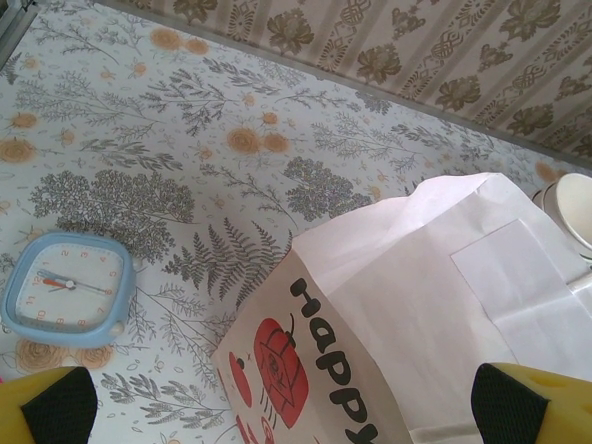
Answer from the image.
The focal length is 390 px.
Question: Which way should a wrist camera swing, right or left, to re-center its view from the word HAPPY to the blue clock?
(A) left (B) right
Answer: A

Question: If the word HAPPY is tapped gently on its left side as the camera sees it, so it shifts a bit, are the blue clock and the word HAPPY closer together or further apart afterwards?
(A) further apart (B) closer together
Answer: A

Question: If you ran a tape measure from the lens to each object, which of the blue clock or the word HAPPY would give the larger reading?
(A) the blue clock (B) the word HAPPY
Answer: A

